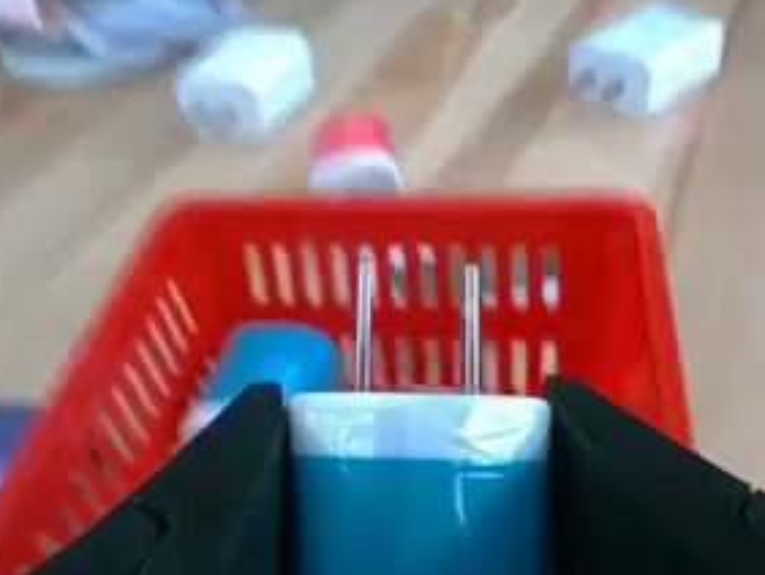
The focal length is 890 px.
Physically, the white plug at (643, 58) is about 5.8 cm in length.
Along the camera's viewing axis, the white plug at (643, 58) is 31.7 cm out.
